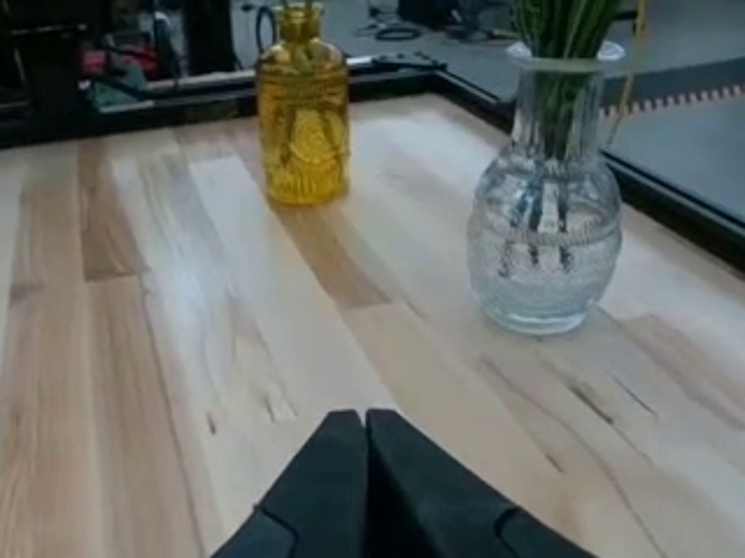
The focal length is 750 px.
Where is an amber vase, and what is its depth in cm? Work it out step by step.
Location: (299, 68)
Endpoints: (297, 5), (308, 202)
Size in pixels = √((308 − 297)² + (202 − 5)²) = 197 px
Actual size ≈ 13.3 cm
Depth = focal length × actual size / size in pixels = 750 × 13.3 / 197 = 50.6 cm
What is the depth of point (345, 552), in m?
0.06
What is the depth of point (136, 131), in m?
0.71
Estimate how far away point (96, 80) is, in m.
0.71
